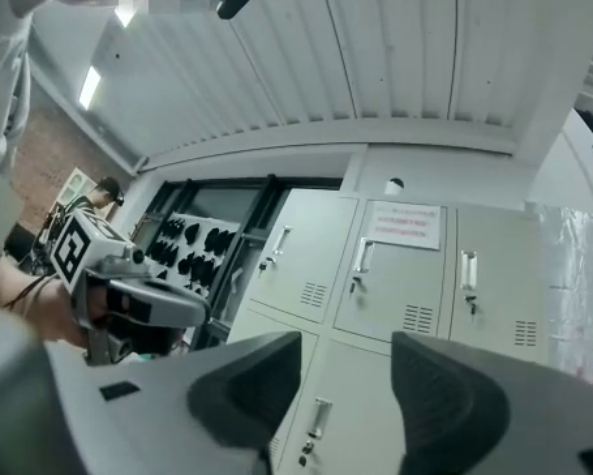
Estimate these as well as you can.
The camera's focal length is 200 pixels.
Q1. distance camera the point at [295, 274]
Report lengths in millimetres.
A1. 611 millimetres

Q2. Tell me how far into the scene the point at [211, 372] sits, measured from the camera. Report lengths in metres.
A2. 0.053 metres

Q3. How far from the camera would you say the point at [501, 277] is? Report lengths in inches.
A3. 13.1 inches

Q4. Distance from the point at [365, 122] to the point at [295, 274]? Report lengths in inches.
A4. 54.6 inches

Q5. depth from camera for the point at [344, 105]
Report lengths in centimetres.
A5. 136.1 centimetres

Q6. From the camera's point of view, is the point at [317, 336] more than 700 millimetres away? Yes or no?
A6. no

